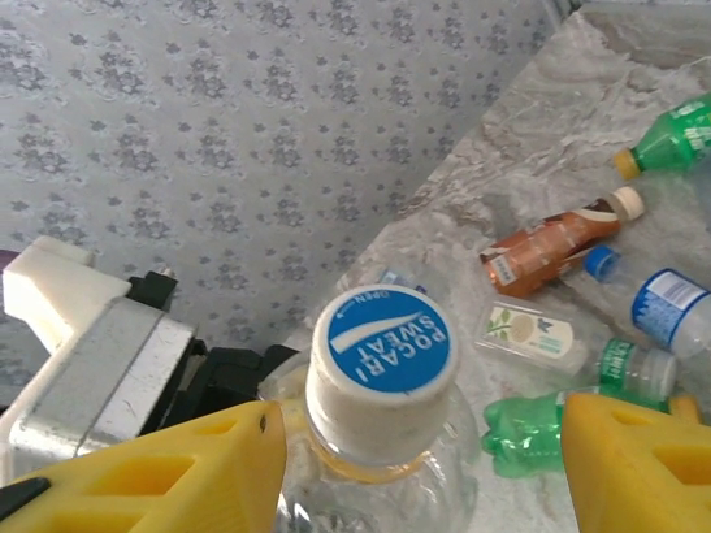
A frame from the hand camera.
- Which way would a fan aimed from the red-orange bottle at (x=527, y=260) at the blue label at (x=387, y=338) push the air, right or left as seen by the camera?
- Left
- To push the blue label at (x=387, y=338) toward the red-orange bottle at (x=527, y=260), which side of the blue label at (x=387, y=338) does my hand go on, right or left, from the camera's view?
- Left
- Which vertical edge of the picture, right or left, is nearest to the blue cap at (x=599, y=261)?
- Right
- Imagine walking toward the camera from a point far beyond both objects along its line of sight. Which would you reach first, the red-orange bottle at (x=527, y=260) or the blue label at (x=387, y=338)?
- The red-orange bottle
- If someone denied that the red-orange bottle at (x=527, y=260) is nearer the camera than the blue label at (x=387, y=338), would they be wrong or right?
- Right
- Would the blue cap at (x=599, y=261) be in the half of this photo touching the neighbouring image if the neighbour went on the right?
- Yes
